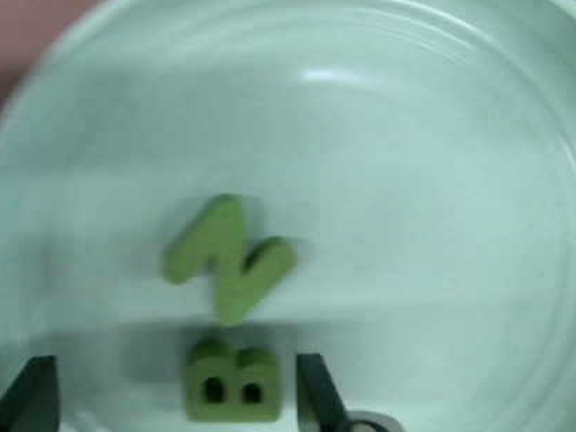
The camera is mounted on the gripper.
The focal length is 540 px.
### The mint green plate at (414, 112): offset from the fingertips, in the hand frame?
Right 68 mm, up 79 mm, back 3 mm.

